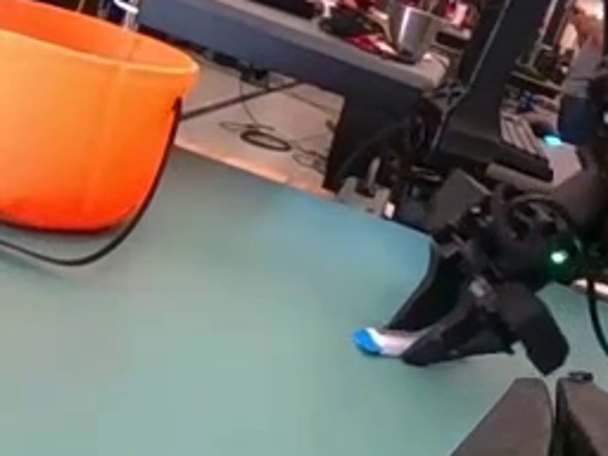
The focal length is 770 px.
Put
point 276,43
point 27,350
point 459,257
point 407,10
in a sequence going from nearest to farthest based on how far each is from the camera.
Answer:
point 27,350 < point 459,257 < point 276,43 < point 407,10

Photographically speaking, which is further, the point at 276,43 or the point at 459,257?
the point at 276,43

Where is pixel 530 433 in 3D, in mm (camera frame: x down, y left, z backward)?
(23, -25, -81)

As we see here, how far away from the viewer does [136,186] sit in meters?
0.638

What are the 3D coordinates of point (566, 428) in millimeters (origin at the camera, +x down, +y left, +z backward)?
(23, -30, -85)

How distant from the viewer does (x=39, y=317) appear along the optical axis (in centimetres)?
50.0

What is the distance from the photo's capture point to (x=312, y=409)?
1.562 ft

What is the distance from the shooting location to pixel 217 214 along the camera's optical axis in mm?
745

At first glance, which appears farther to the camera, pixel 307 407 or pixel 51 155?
pixel 51 155

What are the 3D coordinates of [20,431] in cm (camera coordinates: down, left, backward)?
(9.7, 13.1, -39.9)

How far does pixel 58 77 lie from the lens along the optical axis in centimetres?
55.5

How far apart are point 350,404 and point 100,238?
0.248 m

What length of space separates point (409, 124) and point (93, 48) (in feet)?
0.893

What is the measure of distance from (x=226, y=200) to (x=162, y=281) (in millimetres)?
217

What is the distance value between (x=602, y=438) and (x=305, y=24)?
4.052ft

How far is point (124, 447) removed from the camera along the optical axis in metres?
0.404

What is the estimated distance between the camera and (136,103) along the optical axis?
0.589 metres

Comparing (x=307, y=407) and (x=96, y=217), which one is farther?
(x=96, y=217)

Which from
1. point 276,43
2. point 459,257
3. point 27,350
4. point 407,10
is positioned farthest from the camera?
point 407,10

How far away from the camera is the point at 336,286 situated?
2.191 ft

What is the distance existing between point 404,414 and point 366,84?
662mm

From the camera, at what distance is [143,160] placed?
63.0 centimetres

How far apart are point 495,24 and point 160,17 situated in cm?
65.0
